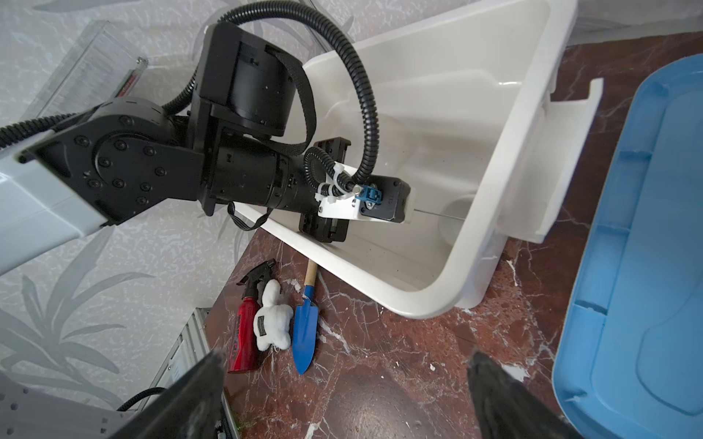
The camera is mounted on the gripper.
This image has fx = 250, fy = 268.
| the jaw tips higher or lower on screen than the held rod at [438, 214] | lower |
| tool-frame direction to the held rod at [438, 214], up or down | down |
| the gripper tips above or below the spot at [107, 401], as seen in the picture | above |
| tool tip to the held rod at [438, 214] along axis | 24 cm |
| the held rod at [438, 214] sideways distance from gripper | 13 cm right |
